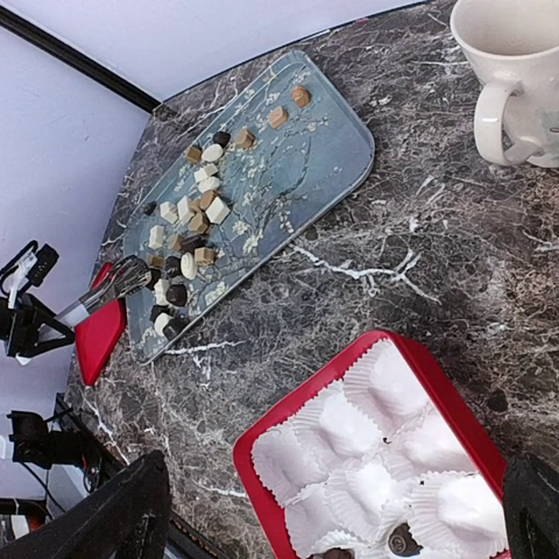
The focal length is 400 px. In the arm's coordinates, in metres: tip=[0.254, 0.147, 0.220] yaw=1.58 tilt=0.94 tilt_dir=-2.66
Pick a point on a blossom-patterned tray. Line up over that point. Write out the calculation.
Blossom-patterned tray: at (301, 168)
Where the gripper would land: (482, 440)
Offset right in the image ≈ -0.176 m
Offset up in the image ≈ 0.295 m
Image right, in the arm's axes = (cos(yaw), sin(yaw)) = (cos(1.58), sin(1.58)) = (-0.009, 1.000)
Image up, in the arm's axes = (-sin(yaw), cos(yaw)) = (-1.000, -0.009)
Move = offset right * image right + offset up * image up = -0.176 * (-0.009, 1.000) + 0.295 * (-1.000, -0.009) = (-0.293, -0.179) m
New position = tip + move = (0.254, 0.147) + (-0.293, -0.179) = (-0.039, -0.032) m
Length of the move = sqrt((-0.293)^2 + (-0.179)^2) = 0.343 m
Lined up already (within 0.02 m)? 0.343 >= 0.02, so no
